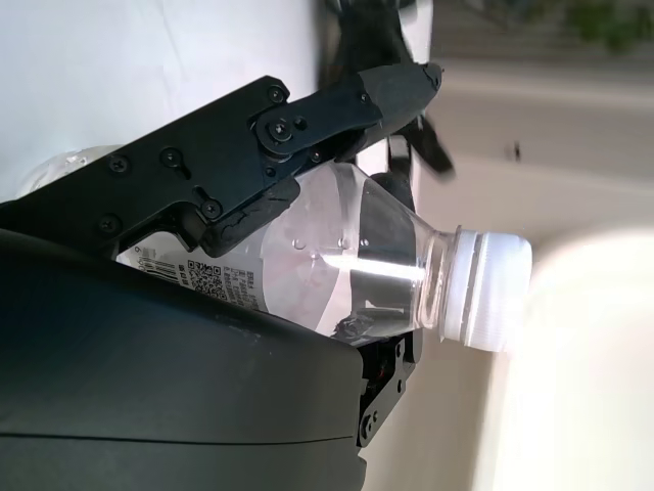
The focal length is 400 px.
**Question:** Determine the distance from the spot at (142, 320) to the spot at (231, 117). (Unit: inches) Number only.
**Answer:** 1.8

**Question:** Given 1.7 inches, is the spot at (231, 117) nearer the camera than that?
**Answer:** no

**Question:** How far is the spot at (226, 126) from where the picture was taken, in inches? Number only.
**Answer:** 3.2

